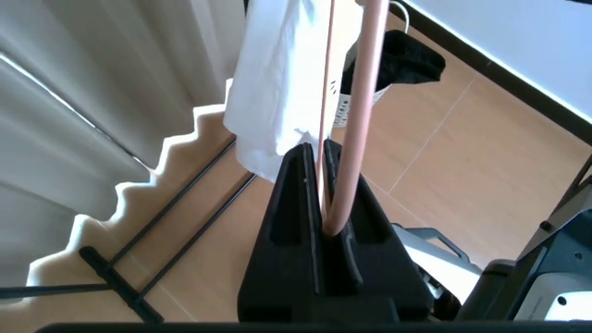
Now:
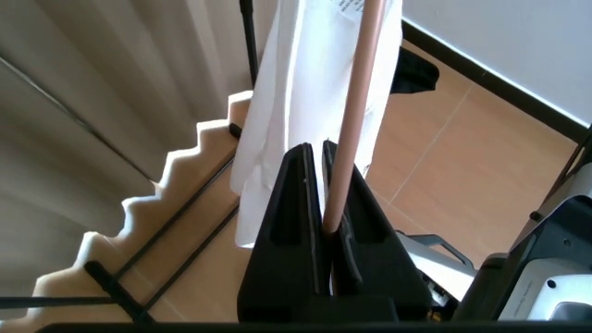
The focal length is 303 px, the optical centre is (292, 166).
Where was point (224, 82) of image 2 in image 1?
[222, 66]
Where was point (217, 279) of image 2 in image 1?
[213, 267]
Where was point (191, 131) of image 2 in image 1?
[187, 117]
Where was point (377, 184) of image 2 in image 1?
[374, 173]
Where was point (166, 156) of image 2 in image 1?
[162, 142]
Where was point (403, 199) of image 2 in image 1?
[402, 190]
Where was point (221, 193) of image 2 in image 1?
[219, 180]
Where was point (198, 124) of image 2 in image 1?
[195, 109]
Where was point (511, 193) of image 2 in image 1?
[510, 187]
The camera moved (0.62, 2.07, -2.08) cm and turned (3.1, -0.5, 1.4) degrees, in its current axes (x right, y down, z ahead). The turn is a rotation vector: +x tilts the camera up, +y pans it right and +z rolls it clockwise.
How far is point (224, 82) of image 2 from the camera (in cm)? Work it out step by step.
Match in image 1: (222, 66)
Lens distortion: small
With the camera's turn undone = (222, 66) rotated by (-3.1, 0.5, -1.4) degrees = (224, 86)
Shift in y = 86 - 82 = 4 px, too small to triangulate
Estimated depth: about 115.3 cm
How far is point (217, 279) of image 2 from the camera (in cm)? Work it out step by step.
Match in image 1: (213, 267)
Lens distortion: small
With the camera's turn undone = (213, 267) rotated by (-3.1, 0.5, -1.4) degrees = (217, 287)
Shift in y = 287 - 279 = 8 px, too small to triangulate
Estimated depth: about 112.0 cm
